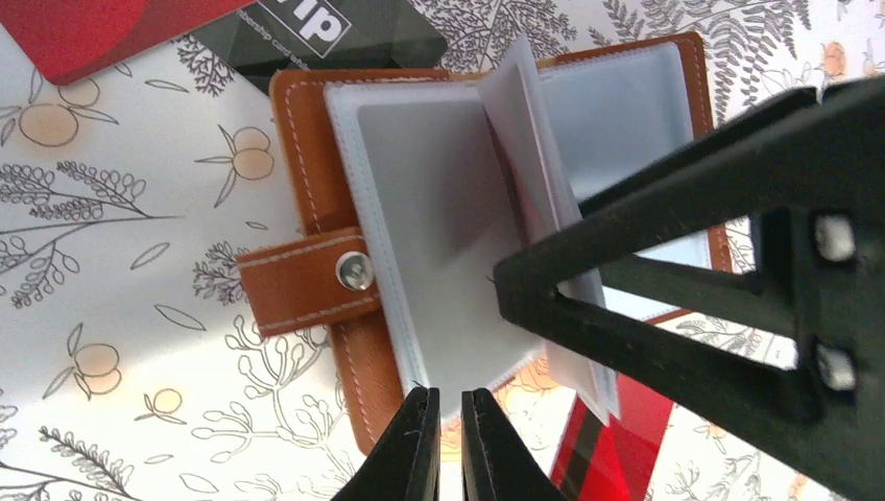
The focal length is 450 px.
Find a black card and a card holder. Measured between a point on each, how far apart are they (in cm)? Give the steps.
Black card: pixel (281, 33), depth ≈ 13.1 cm
Card holder: pixel (366, 357), depth ≈ 11.6 cm
Difference in the image plane ≈ 9.5 cm
Depth difference = 13.1 - 11.6 = 1.5 cm
Distance = sqrt(difference in the image plane^2 + depth difference^2) = sqrt(9.5^2 + 1.5^2) = 9.6 cm
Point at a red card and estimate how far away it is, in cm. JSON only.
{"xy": [78, 36], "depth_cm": 11.3}
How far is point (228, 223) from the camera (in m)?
0.128
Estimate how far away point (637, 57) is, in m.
0.155
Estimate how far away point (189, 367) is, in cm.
12.5
